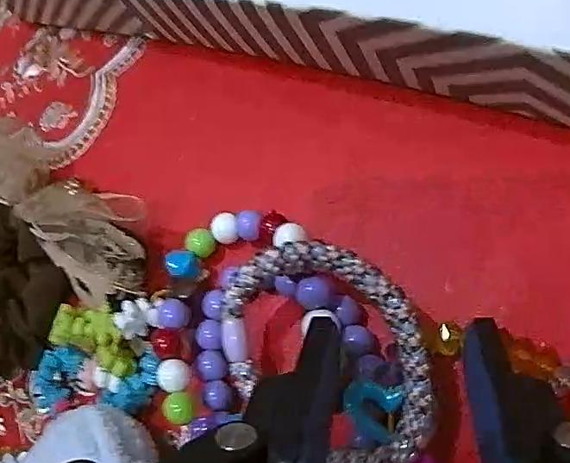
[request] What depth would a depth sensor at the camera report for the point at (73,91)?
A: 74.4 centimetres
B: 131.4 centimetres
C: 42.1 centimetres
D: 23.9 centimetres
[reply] D
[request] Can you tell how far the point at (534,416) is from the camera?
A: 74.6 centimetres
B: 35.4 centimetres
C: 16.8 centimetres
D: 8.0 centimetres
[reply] D
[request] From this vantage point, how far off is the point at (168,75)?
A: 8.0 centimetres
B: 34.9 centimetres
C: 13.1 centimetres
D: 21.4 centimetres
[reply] D
